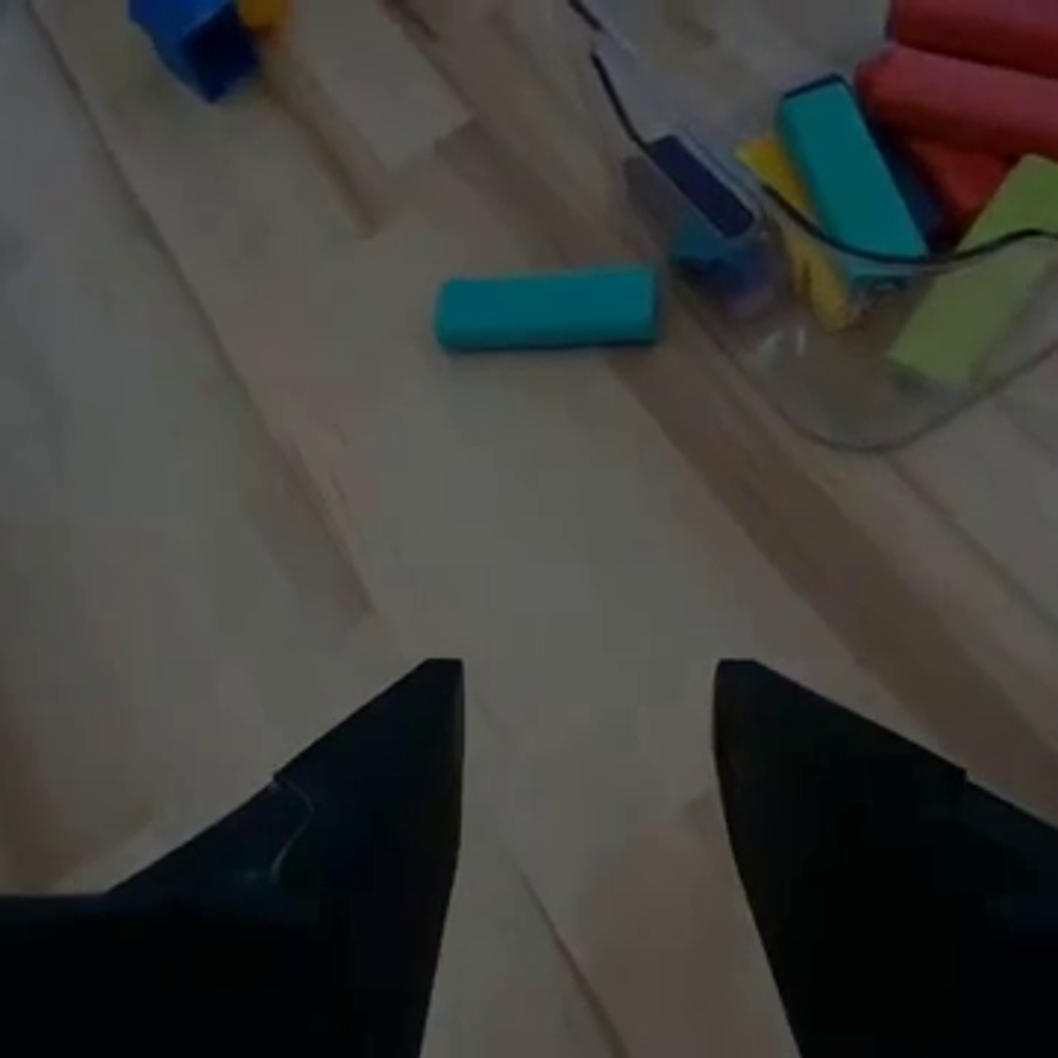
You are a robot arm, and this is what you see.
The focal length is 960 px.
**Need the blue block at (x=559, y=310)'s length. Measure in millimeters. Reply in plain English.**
End to end, the blue block at (x=559, y=310) spans about 76 mm.

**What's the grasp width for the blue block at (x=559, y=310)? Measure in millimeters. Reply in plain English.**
A gripper closing on the blue block at (x=559, y=310) needs an opening of about 26 mm.

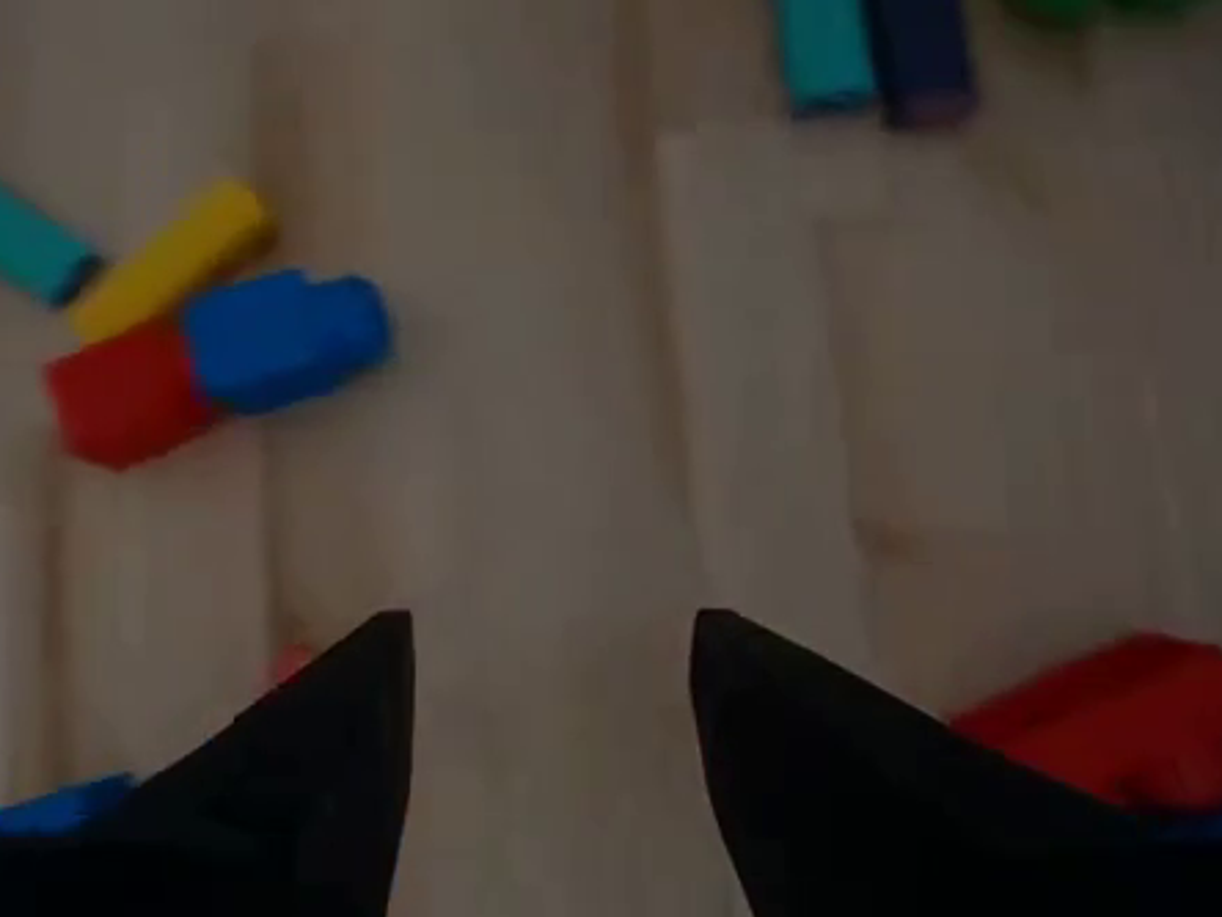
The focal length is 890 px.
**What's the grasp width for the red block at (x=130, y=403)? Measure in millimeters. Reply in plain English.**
A gripper closing on the red block at (x=130, y=403) needs an opening of about 45 mm.

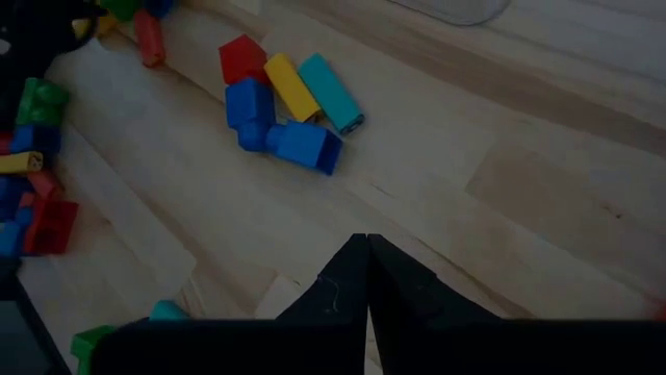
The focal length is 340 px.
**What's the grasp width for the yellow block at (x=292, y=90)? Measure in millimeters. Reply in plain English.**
A gripper closing on the yellow block at (x=292, y=90) needs an opening of about 23 mm.

